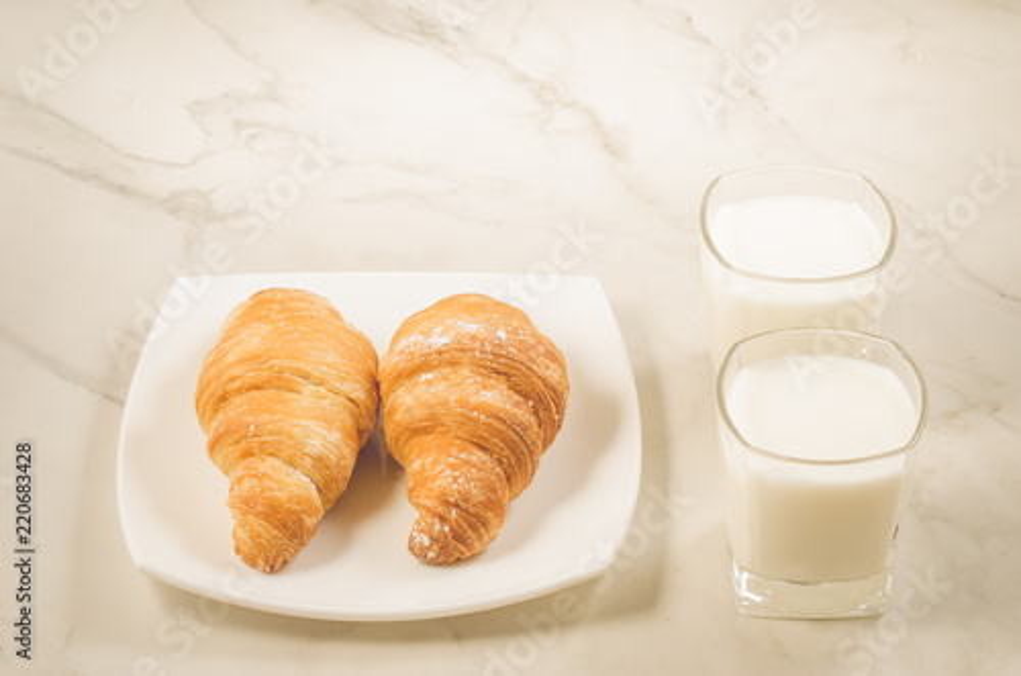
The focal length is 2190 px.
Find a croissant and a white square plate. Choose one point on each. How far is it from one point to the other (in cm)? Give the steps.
Croissant: at (284, 417), depth: about 87.1 cm
White square plate: at (374, 495), depth: about 89.3 cm
Difference in the image plane: about 4.7 cm
Depth difference = 89.3 - 87.1 = 2.2 cm
Distance = sqrt(difference in the image plane^2 + depth difference^2) = sqrt(4.7^2 + 2.2^2) = 5.2 cm
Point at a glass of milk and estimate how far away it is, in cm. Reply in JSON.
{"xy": [815, 468], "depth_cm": 79.7}
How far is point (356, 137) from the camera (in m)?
1.120
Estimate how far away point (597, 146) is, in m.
1.110
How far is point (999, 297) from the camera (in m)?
0.996
